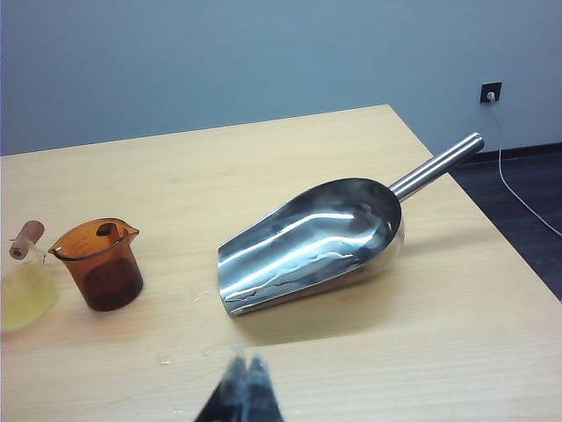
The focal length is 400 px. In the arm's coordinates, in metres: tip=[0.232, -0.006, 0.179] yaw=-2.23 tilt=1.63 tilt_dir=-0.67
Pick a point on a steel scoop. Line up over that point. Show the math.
Steel scoop: pixel (325, 236)
Where the gripper would land: below the image
Gap right in the image: about 0.025 m
Gap up in the image: about 0.241 m
Image right, in the arm's axes = (cos(yaw), sin(yaw)) = (cos(-2.23), sin(-2.23)) = (-0.612, -0.790)
Image up, in the arm's axes = (-sin(yaw), cos(yaw)) = (0.790, -0.612)
Move = gap right * image right + gap up * image up = 0.025 * (-0.612, -0.790) + 0.241 * (0.790, -0.612) = (0.175, -0.167) m
Target = tip + move = (0.232, -0.006) + (0.175, -0.167) = (0.407, -0.173) m
Length of the move = sqrt(0.175^2 + (-0.167)^2) = 0.242 m
Lined up before moving (within 0.02 m)? 0.242 >= 0.02, so no
